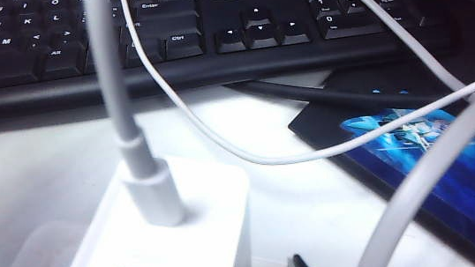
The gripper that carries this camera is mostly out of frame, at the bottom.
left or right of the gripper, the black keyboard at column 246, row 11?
right
